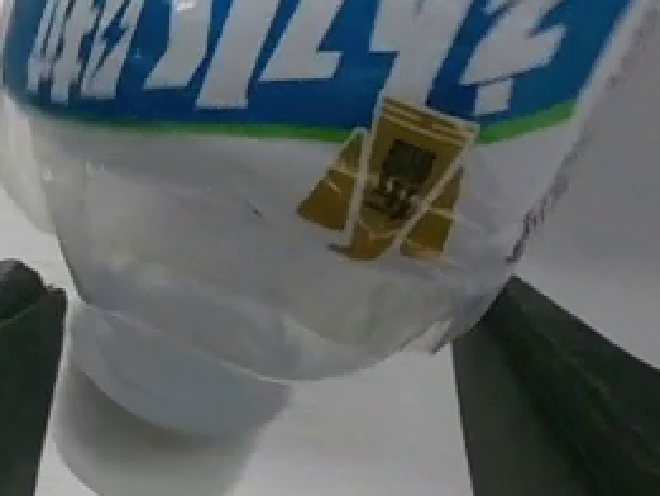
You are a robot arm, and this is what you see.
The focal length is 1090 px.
Input: Work out which of the point at column 496, row 320 and the point at column 537, row 54 is closer to the camera.
A) the point at column 496, row 320
B) the point at column 537, row 54
Output: B
Input: How far from the camera would you say the point at column 294, row 434 is?
A) 19.9cm
B) 4.7cm
C) 12.3cm
D) 7.6cm
Output: A
Input: So how far away from us is the point at column 238, row 193 in this picture?
A) 18.1cm
B) 11.5cm
Output: B
